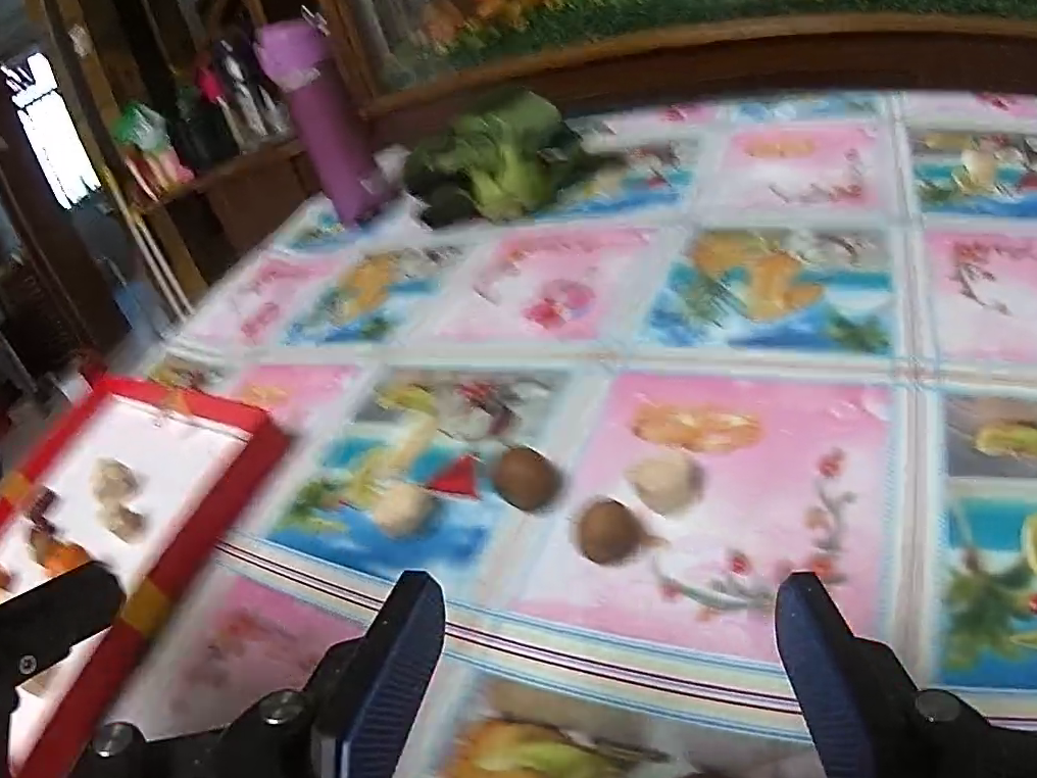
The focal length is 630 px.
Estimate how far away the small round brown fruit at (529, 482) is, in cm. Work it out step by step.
True size ≈ 2.5 cm
Edges: (497, 458), (552, 499)
Size in pixels = √((552 - 497)² + (499 - 458)²) = 69 px
Depth = focal length · true size / size in pixels = 630 · 2.5 / 69 = 22.8 cm
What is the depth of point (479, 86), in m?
1.21
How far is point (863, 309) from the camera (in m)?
0.28
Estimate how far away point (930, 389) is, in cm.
23.2
